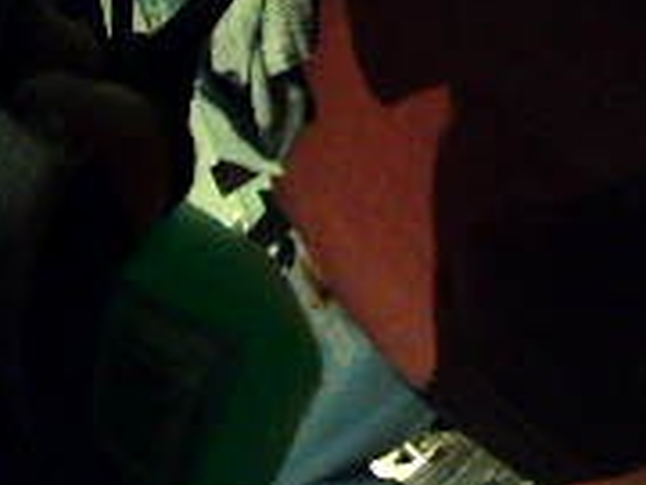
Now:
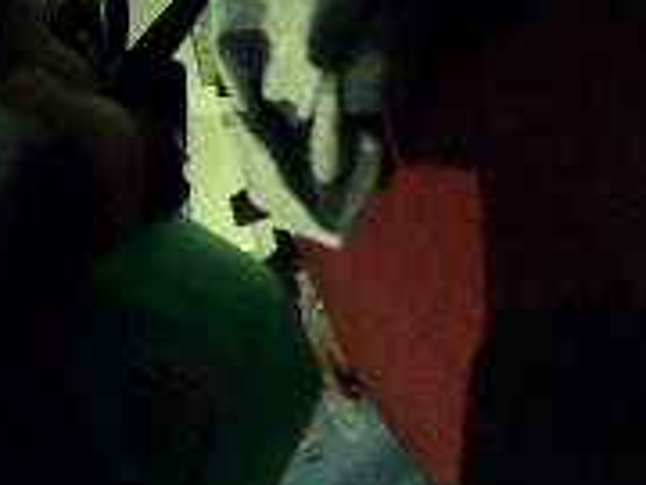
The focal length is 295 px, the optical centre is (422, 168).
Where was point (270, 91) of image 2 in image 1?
[219, 65]
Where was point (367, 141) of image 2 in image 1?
[293, 91]
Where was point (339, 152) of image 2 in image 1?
[271, 103]
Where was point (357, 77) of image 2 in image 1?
[272, 42]
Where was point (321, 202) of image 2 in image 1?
[265, 143]
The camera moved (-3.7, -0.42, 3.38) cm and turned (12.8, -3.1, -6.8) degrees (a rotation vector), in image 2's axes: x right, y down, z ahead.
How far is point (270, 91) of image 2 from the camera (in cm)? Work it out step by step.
Match in image 1: (219, 65)
Lens distortion: too large to triangulate
Depth by eye: about 13.6 cm
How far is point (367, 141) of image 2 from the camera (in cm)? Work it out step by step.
Match in image 1: (293, 91)
Lens distortion: too large to triangulate
Depth by eye: about 13.1 cm
